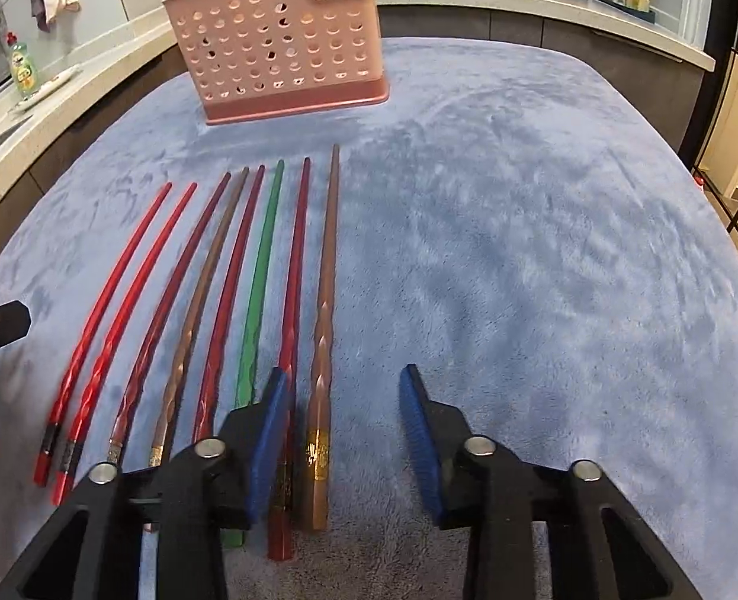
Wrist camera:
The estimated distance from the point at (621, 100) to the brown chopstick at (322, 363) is 42.1 cm.
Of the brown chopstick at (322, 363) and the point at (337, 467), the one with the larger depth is the brown chopstick at (322, 363).
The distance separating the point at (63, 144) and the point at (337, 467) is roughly 58.1 cm.
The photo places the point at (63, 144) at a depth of 36.6 cm.
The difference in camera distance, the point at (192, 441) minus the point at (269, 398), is 2.9 cm.
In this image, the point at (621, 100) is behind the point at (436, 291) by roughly 12.7 cm.
